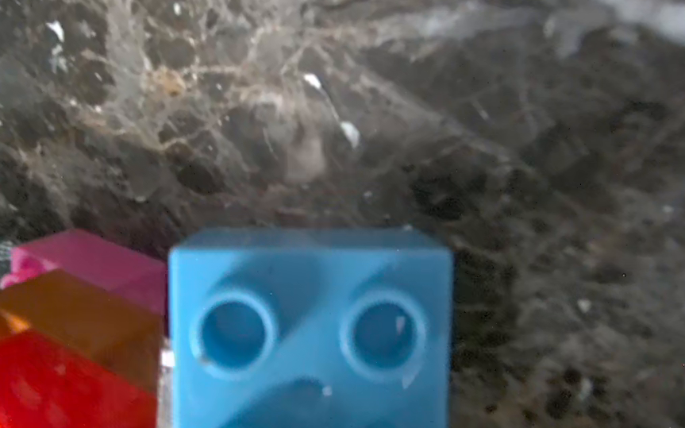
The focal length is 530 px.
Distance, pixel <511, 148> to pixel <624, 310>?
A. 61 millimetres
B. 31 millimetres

B

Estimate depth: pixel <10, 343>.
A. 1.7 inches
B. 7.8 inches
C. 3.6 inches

C

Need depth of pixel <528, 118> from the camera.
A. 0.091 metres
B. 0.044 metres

A

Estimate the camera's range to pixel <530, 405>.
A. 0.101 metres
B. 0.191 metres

A

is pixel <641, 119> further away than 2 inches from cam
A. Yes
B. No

A

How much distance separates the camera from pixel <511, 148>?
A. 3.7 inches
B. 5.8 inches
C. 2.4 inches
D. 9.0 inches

A

